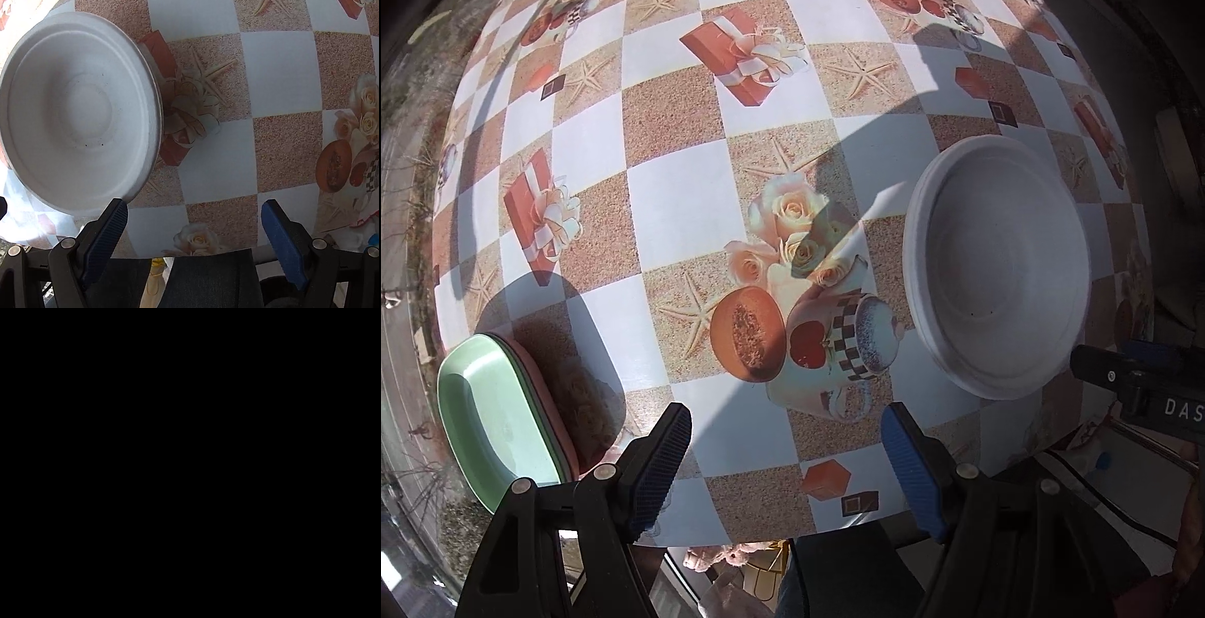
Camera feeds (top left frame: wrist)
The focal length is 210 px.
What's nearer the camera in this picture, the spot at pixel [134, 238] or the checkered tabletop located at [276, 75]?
The checkered tabletop located at [276, 75]
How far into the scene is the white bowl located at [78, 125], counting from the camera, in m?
About 0.124 meters
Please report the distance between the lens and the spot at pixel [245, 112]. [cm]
About 12.6 centimeters
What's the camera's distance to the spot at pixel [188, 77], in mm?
About 120 millimeters
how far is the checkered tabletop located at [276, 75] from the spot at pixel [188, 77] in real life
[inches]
About 2.2 inches
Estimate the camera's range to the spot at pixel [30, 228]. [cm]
About 17.2 centimeters
